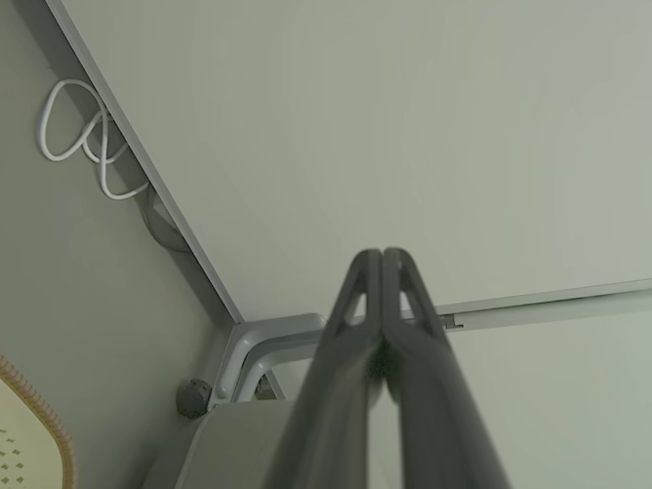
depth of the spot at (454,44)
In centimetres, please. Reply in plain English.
The spot at (454,44) has a depth from the camera of 58.7 centimetres.
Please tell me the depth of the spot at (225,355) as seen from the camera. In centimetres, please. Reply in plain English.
The range from the camera to the spot at (225,355) is 96.7 centimetres.
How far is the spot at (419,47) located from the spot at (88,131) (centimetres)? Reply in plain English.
The spot at (419,47) and the spot at (88,131) are 51.0 centimetres apart.
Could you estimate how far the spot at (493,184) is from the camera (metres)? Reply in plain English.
Measured from the camera, the spot at (493,184) is 0.697 metres away.
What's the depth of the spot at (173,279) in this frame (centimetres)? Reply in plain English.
Looking through the camera, the spot at (173,279) is about 90.8 centimetres away.
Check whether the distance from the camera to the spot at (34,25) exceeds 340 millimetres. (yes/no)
yes
